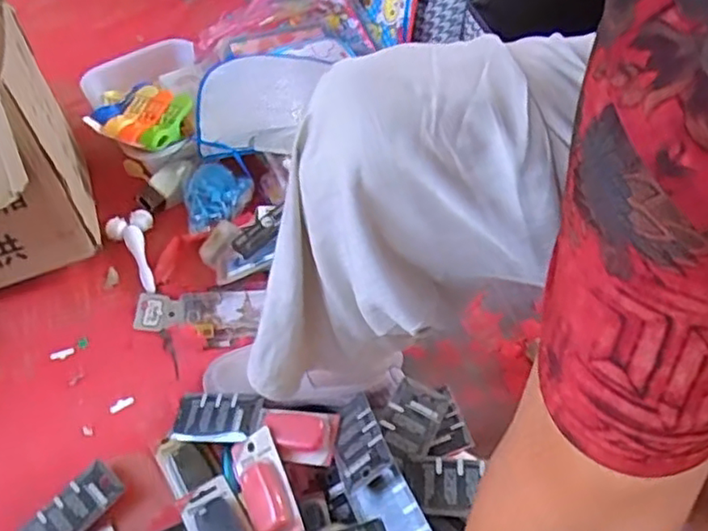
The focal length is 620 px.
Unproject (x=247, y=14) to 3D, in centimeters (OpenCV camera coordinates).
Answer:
(-19.6, -46.2, 112.3)

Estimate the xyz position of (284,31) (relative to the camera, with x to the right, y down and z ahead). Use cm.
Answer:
(-12.3, -40.8, 107.2)

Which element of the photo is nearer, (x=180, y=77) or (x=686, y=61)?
(x=686, y=61)

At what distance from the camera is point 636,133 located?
6.83 inches

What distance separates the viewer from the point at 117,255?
0.871m

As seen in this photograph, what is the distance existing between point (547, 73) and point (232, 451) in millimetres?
488

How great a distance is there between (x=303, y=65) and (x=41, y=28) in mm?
581

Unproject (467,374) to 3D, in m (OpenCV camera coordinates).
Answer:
(0.134, 0.130, 0.761)

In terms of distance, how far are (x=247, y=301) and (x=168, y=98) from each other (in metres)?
0.362

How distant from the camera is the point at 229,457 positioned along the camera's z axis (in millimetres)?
667

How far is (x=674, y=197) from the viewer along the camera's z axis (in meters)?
0.172

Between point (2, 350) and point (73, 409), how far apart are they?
0.145 meters

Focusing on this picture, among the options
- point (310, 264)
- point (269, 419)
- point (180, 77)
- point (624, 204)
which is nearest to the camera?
point (624, 204)

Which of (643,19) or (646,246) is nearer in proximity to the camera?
(643,19)

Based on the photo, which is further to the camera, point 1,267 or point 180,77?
point 180,77

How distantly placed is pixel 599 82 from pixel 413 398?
0.530 metres

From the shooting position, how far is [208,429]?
68.7 centimetres

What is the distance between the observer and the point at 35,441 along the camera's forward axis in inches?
27.58

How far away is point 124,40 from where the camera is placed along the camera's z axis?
125.0 cm

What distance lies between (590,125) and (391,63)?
215mm

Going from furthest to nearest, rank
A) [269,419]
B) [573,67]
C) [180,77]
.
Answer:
[180,77] → [269,419] → [573,67]

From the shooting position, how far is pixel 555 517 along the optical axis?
0.268 m

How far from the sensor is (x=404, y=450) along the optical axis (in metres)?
0.649
